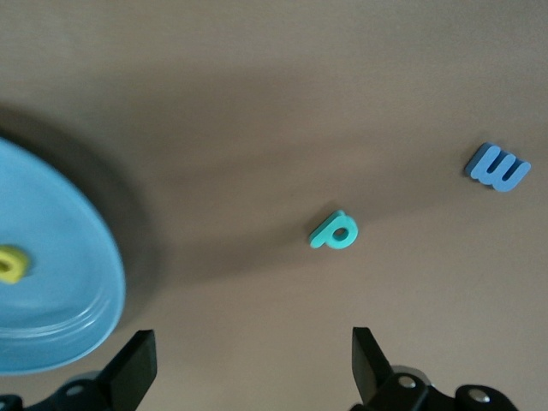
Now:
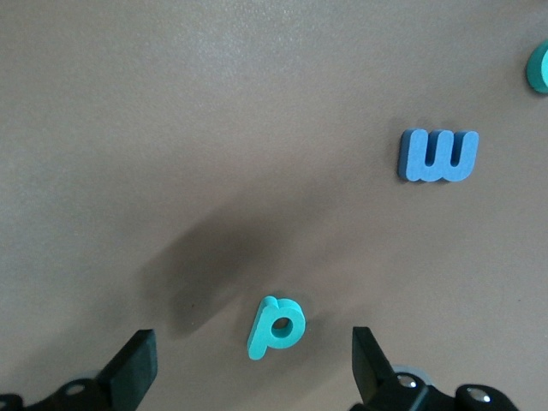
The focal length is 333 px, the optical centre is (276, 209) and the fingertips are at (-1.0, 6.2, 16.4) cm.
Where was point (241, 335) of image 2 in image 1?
[310, 228]
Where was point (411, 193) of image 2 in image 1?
[465, 185]
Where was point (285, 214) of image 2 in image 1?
[380, 162]
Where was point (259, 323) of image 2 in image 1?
[328, 225]
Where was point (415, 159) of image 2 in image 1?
[482, 165]
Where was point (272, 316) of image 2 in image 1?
[338, 224]
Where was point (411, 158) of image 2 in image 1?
[480, 163]
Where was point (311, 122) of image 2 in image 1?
[431, 110]
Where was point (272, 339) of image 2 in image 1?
[330, 239]
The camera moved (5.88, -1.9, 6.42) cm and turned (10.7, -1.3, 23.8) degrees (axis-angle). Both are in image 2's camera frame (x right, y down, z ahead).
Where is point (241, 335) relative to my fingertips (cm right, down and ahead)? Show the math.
In image 1: (310, 228)
Lens distortion: small
Without the rotation = (310, 228) rotated by (-10.7, 1.3, -23.8) degrees = (336, 273)
Shift in x = 336 - 241 = 95 px
Pixels from centre = 336 - 276 = 60 px
Depth = (focal length × move right - pixels from centre × move ahead) / shift = (333 × 5.88 - 60 × 6.42) / 95 = (1958.04 - 385.2) / 95 = 1572.84 / 95 = 16.6 cm
Right of the camera = (x - centre x) × depth / focal length = (241 - 276) × 16.6 / 333 = -1.7 cm
Down from the camera = (y - centre y) × depth / focal length = (335 - 209) × 16.6 / 333 = 6.3 cm
Offset = (right, down, depth) - fingertips = (-1.7, 6.3, 16.6) - (-1.0, 6.2, 16.4) = (-0.7, 0.1, 0.2) cm
Is that point where the fingertips would close? yes
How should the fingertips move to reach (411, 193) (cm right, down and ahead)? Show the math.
In image 1: (465, 185)
Lens distortion: small
Without the rotation = (465, 185) rotated by (-10.7, 1.3, -23.8) degrees = (458, 170)
Shift in x = 458 - 411 = 47 px
Pixels from centre = 458 - 276 = 182 px
Depth = (focal length × move right - pixels from centre × move ahead) / shift = (333 × 5.88 - 182 × 6.42) / 47 = (1958.04 - 1168.44) / 47 = 789.6 / 47 = 16.8 cm
Right of the camera = (x - centre x) × depth / focal length = (411 - 276) × 16.8 / 333 = 6.8 cm
Down from the camera = (y - centre y) × depth / focal length = (193 - 209) × 16.8 / 333 = -0.8 cm
Offset = (right, down, depth) - fingertips = (6.8, -0.8, 16.8) - (-1.0, 6.2, 16.4) = (7.8, -7.0, 0.4) cm
Is that point where the fingertips would close? no
